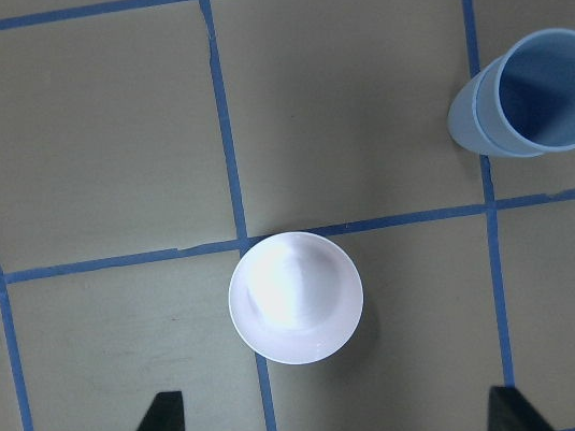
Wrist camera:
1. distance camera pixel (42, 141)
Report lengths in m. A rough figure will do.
0.48 metres
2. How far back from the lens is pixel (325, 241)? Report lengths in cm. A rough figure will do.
44 centimetres
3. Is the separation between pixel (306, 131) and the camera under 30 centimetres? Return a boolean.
false
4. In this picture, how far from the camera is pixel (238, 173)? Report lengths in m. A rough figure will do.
0.48 metres
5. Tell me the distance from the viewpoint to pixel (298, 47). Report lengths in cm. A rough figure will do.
47 centimetres
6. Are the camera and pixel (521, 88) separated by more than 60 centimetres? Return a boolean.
false
